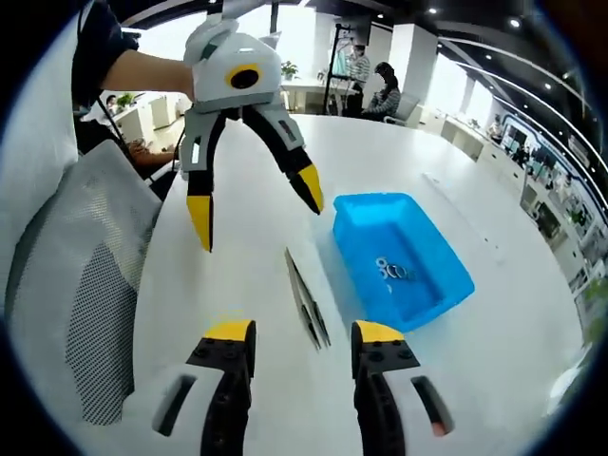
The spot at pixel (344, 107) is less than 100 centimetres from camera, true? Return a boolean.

false

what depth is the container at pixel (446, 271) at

19.5 centimetres

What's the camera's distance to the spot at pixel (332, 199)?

31.6 centimetres

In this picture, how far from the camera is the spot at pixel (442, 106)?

325.3 centimetres

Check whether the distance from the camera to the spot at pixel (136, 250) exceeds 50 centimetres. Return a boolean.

false

